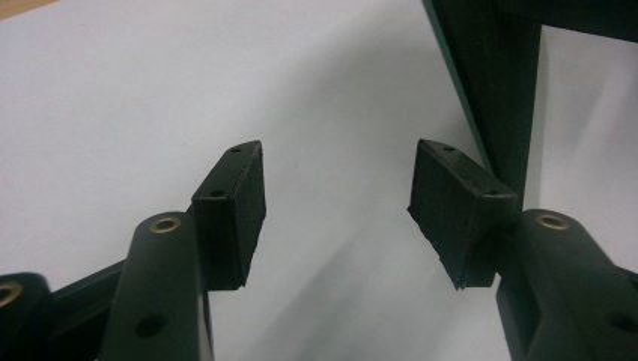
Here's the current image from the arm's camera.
How far is the surface at (194, 276) from me, looking through this camera? No need to be exact. Tell me briefly.
The camera is 6 centimeters from the surface at (194, 276).

How far is the surface at (361, 59) from me, looking through this camera? No need to be exact. Tell me briefly.
The camera is 24 centimeters from the surface at (361, 59).

How far is the surface at (258, 170) from me, looking through this camera? No need to be exact. Tell me briefly.
The camera is 10 centimeters from the surface at (258, 170).

How far is the surface at (38, 33) from me, looking through this camera? No need to be exact. Tell me briefly.
The camera is 25 centimeters from the surface at (38, 33).

